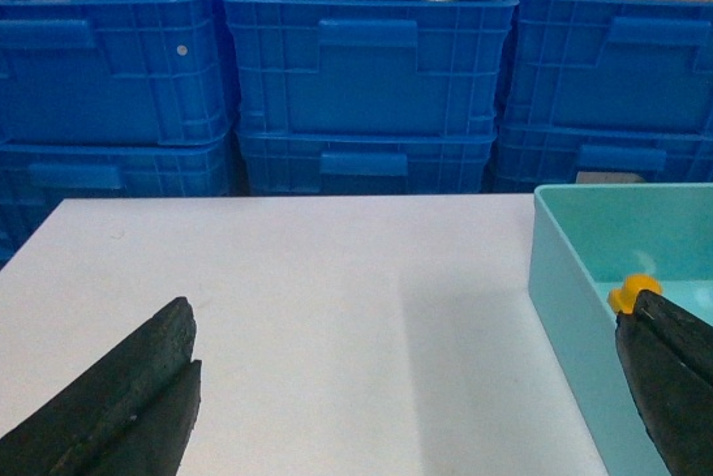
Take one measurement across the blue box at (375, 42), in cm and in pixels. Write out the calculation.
Real size ≈ 28.9 cm
Edge pixels: (234, 41), (502, 43)
Apparent size = √((502 - 234)² + (43 - 41)²) = 268 px
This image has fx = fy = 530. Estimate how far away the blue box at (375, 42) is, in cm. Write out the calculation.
Depth = focal length · real size / apparent size = 530 · 28.9 / 268 = 57.2 cm
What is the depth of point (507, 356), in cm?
40.4
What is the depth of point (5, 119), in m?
0.575
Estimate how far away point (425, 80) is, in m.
0.587
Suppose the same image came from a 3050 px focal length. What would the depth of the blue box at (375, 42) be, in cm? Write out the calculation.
Depth = focal length · real size / apparent size = 3050 · 28.9 / 268 = 328.9 cm
